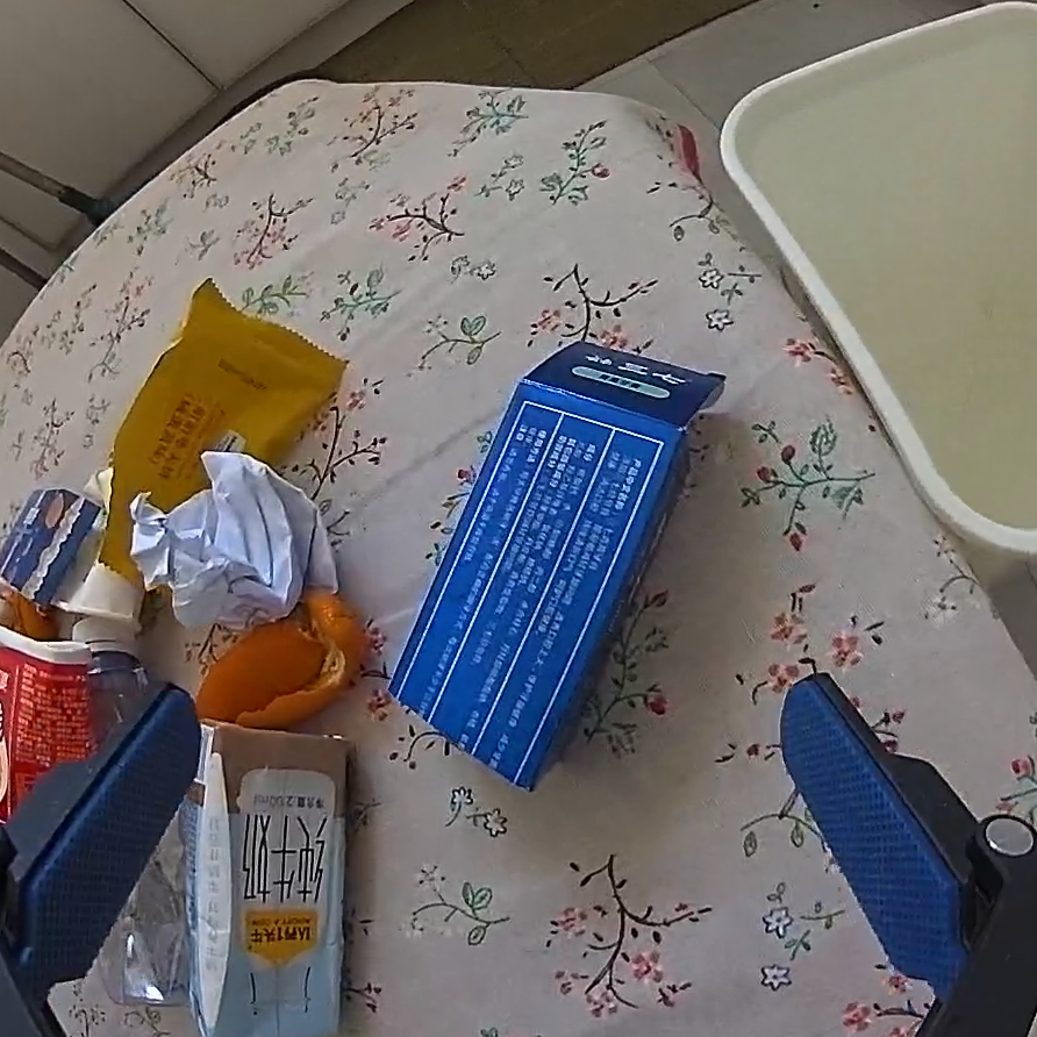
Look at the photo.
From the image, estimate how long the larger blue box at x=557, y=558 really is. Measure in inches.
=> 5.3
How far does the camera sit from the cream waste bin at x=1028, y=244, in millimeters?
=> 342
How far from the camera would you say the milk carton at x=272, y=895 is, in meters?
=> 0.209
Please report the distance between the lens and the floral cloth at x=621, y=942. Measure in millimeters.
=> 193
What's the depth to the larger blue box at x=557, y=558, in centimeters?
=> 20.2
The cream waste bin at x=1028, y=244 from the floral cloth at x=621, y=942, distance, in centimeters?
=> 45.1
